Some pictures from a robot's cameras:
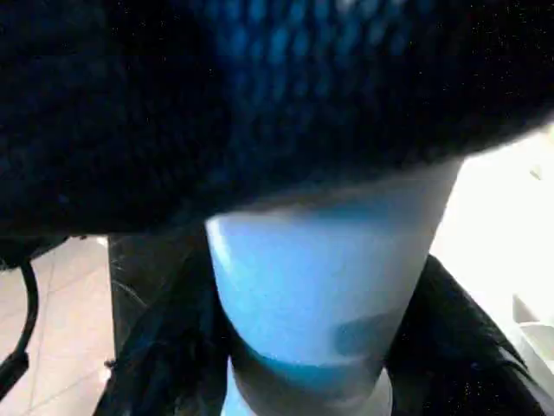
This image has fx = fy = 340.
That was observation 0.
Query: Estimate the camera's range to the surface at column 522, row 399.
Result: Around 2.2 inches
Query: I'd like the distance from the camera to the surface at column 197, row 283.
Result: Around 3.0 inches
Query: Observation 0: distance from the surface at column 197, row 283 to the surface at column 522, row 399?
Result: Around 2.5 inches
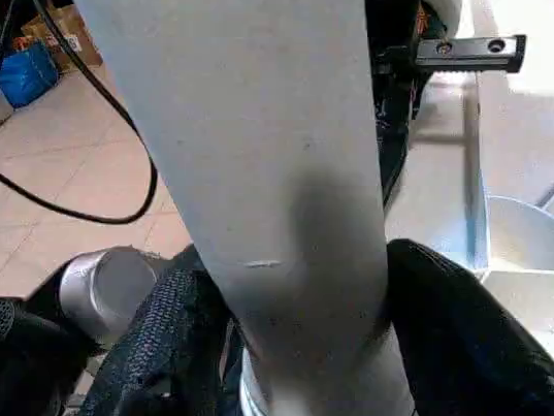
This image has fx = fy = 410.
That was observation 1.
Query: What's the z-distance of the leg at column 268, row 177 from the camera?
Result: Around 2.5 inches
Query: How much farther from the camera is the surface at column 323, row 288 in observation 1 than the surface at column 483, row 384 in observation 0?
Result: 0.8 inches
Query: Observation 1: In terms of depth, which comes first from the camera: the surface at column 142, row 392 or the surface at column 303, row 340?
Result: The surface at column 142, row 392
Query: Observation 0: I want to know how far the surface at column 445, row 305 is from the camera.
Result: Around 2.8 inches
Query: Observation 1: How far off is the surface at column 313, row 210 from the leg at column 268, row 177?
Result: Around 0.4 inches
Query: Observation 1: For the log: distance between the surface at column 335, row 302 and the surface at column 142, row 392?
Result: Around 1.5 inches
